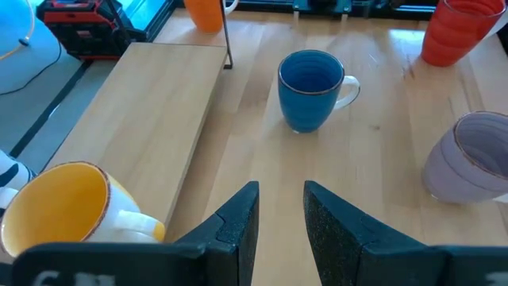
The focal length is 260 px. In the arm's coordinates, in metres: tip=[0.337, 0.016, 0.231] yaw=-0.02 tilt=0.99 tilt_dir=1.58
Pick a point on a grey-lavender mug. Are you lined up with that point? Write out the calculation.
Grey-lavender mug: at (466, 165)
Spot straight below the gripper: (276, 284)
Offset right in the picture ≈ 0.201 m
Offset up in the picture ≈ 0.091 m
Picture right, in the arm's axes = (cos(yaw), sin(yaw)) = (cos(-0.02), sin(-0.02)) = (1.000, -0.020)
Picture up, in the arm's axes = (-sin(yaw), cos(yaw)) = (0.020, 1.000)
Move = offset right × picture right + offset up × picture up = 0.201 × (1.000, -0.020) + 0.091 × (0.020, 1.000) = (0.203, 0.087) m
Target = tip + move = (0.337, 0.016) + (0.203, 0.087) = (0.540, 0.103) m
Length of the move = √(0.203² + 0.087²) = 0.221 m
Lined up (within 0.02 m)? 0.221 ≥ 0.02, so no
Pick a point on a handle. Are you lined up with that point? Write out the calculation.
Handle: at (135, 222)
Spot straight below the gripper: (276, 284)
Offset right in the picture ≈ -0.123 m
Offset up in the picture ≈ 0.031 m
Picture right, in the arm's axes = (cos(yaw), sin(yaw)) = (cos(-0.02), sin(-0.02)) = (1.000, -0.020)
Picture up, in the arm's axes = (-sin(yaw), cos(yaw)) = (0.020, 1.000)
Move = offset right × picture right + offset up × picture up = -0.123 × (1.000, -0.020) + 0.031 × (0.020, 1.000) = (-0.122, 0.033) m
Target = tip + move = (0.337, 0.016) + (-0.122, 0.033) = (0.215, 0.049) m
Length of the move = √((-0.122)² + 0.033²) = 0.126 m
Lined up (within 0.02 m)? 0.126 ≥ 0.02, so no
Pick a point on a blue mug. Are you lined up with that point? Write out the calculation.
Blue mug: at (313, 78)
Spot straight below the gripper: (276, 284)
Offset right in the picture ≈ 0.065 m
Offset up in the picture ≈ 0.254 m
Picture right, in the arm's axes = (cos(yaw), sin(yaw)) = (cos(-0.02), sin(-0.02)) = (1.000, -0.020)
Picture up, in the arm's axes = (-sin(yaw), cos(yaw)) = (0.020, 1.000)
Move = offset right × picture right + offset up × picture up = 0.065 × (1.000, -0.020) + 0.254 × (0.020, 1.000) = (0.070, 0.253) m
Target = tip + move = (0.337, 0.016) + (0.070, 0.253) = (0.407, 0.269) m
Length of the move = √(0.070² + 0.253²) = 0.263 m
Lined up (within 0.02 m)? 0.263 ≥ 0.02, so no
